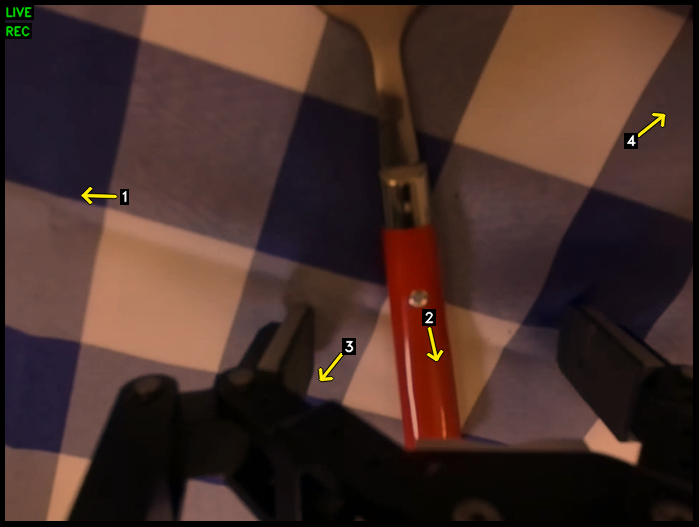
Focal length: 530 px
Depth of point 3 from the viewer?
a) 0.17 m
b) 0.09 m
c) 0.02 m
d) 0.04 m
a
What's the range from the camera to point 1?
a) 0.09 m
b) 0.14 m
b
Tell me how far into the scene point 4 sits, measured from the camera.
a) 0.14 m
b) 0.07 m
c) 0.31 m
a
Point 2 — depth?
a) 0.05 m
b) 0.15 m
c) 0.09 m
b
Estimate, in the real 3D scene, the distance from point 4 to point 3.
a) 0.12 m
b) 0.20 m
a
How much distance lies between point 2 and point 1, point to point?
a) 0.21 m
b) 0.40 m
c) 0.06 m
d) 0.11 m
d
